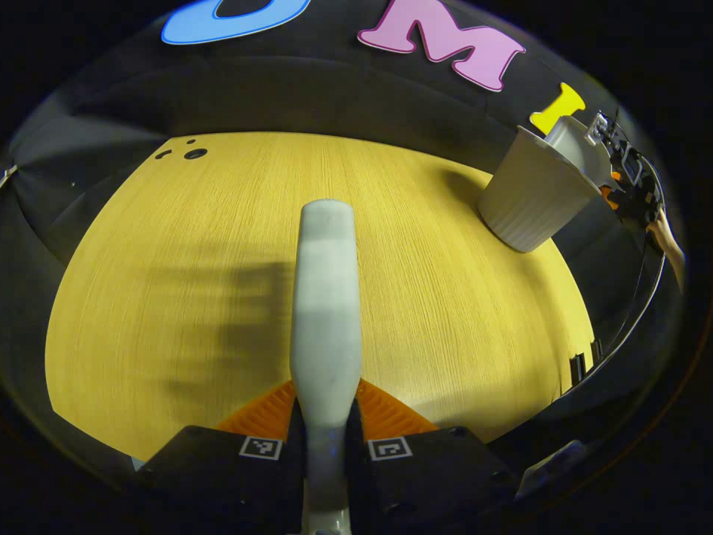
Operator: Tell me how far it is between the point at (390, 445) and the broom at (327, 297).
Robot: 85 mm.
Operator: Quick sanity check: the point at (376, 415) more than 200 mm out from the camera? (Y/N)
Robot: N.
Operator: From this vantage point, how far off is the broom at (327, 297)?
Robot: 119 mm.
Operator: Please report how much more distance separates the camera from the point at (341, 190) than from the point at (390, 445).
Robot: 333 mm.
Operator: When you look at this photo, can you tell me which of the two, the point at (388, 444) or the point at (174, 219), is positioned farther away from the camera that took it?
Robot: The point at (174, 219).
